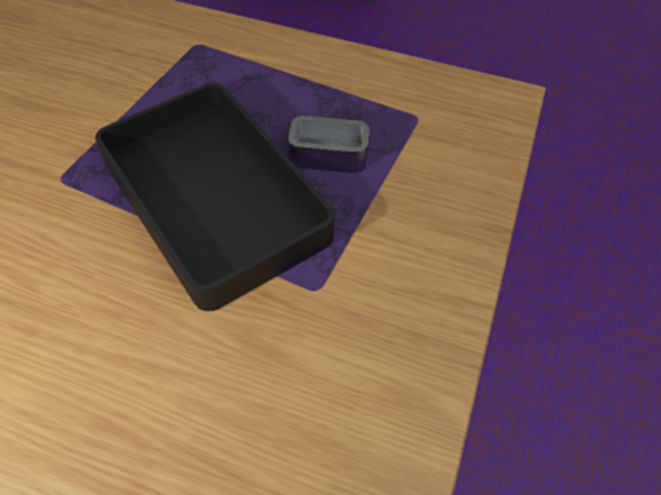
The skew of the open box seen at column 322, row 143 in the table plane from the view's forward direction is 84 deg.
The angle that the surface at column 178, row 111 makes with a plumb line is 0 deg.
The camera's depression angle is 55 deg.
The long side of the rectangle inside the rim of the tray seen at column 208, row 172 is 0.26 metres.
